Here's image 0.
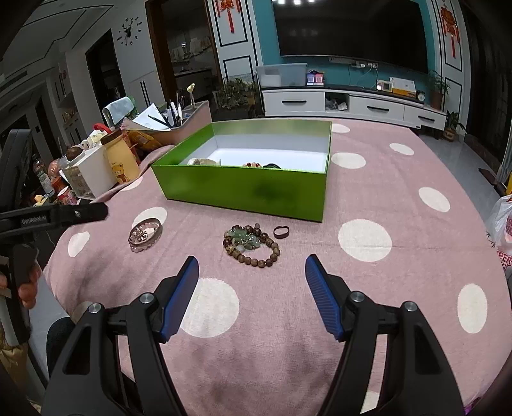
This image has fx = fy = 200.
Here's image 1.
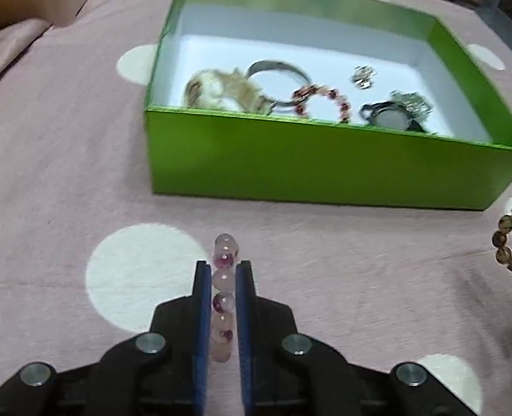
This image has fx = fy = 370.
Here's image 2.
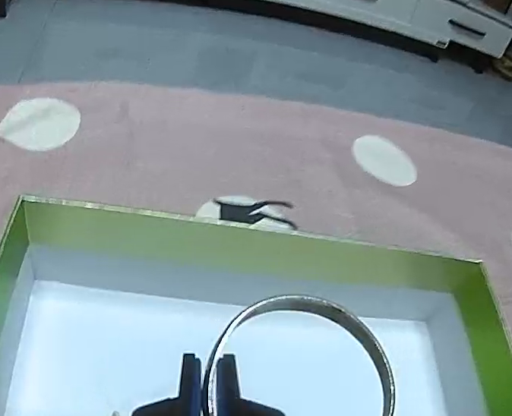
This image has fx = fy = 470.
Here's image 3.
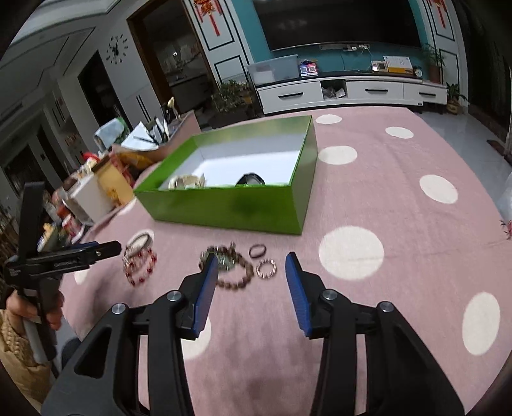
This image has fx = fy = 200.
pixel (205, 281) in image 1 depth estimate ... 4 in
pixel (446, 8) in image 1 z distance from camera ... 22 in
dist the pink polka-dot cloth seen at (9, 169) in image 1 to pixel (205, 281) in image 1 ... 8 in
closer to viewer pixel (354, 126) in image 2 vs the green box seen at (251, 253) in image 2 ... The green box seen at (251, 253) in image 2
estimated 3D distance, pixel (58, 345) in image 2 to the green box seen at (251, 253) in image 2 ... 5 in
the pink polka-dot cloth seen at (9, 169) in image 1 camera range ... 9 in
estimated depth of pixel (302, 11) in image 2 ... 70 in
